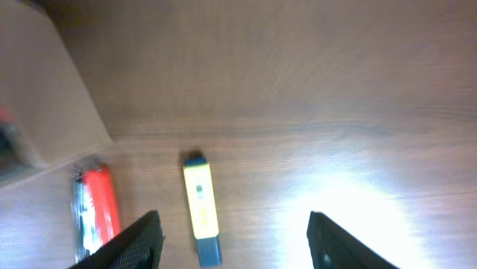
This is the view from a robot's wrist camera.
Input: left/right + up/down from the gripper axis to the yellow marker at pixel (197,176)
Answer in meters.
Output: Go 0.04 m to the left and 0.07 m down.
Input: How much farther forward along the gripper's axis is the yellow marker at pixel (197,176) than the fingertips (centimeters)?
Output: That'd be 13 cm.
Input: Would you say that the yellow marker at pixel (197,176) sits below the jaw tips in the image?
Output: No.
